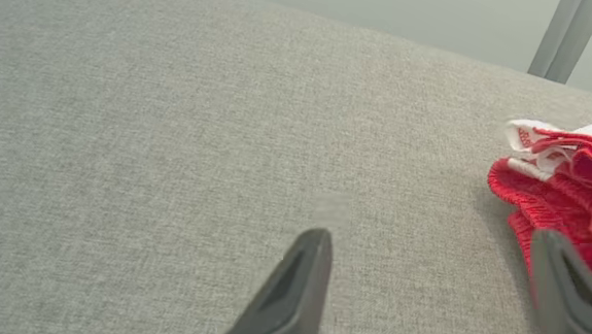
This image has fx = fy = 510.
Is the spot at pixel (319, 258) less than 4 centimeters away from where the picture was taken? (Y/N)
N

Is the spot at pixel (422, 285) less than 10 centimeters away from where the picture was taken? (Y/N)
N

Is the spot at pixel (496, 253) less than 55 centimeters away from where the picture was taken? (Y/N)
Y

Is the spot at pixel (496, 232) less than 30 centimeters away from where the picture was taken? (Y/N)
Y

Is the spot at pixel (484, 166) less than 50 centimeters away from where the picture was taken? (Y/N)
Y

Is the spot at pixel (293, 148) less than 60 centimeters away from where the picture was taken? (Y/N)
Y

